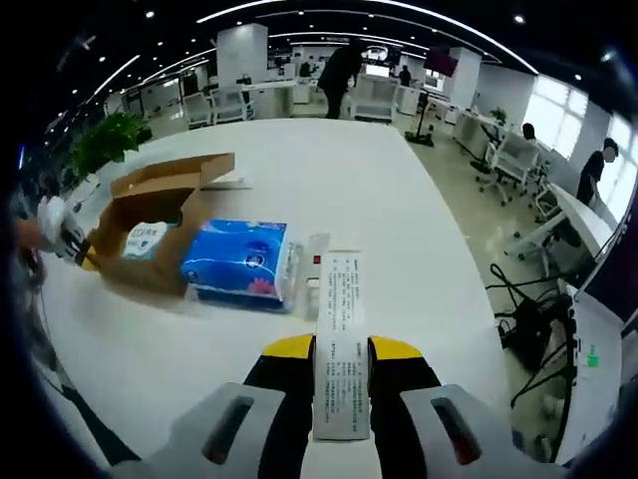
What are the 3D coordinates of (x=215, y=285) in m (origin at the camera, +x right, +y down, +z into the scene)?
(-0.147, 0.053, 0.228)

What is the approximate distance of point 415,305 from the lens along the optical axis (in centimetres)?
27.2

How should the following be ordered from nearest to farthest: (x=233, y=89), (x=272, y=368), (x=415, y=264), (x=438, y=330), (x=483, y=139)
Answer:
1. (x=272, y=368)
2. (x=438, y=330)
3. (x=415, y=264)
4. (x=233, y=89)
5. (x=483, y=139)

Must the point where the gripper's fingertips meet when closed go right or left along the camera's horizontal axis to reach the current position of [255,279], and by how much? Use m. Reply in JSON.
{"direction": "left", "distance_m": 0.099}

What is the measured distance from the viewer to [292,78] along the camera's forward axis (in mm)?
4030

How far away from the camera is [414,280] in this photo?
0.985ft

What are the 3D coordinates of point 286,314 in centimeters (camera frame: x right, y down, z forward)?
(-6.1, 9.1, 25.4)

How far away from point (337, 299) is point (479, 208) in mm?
2473

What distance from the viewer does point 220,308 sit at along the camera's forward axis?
0.814ft

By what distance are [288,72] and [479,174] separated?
15.967 ft

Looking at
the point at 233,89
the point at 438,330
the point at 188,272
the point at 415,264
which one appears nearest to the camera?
the point at 188,272

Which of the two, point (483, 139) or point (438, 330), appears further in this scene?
point (483, 139)

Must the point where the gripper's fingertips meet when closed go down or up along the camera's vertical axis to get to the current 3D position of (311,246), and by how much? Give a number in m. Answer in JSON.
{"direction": "up", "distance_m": 0.050}

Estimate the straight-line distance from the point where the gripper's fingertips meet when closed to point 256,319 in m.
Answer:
0.168

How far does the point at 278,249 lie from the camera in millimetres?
244

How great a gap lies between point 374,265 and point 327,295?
0.212 metres

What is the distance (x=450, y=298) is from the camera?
280 millimetres

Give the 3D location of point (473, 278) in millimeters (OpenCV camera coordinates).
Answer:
(240, 62, 306)

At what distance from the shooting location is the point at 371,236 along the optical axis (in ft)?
1.178

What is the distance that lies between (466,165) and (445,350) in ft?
11.275

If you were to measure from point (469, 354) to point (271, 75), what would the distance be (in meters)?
5.963

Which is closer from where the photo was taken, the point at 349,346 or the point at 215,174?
the point at 349,346

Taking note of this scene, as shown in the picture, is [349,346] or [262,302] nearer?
[349,346]

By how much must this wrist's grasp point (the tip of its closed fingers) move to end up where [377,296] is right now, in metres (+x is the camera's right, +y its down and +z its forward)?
(0.047, 0.018, 0.153)

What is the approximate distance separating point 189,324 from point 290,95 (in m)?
3.950

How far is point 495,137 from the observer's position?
7.082 feet

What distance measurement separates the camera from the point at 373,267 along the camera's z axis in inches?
12.35
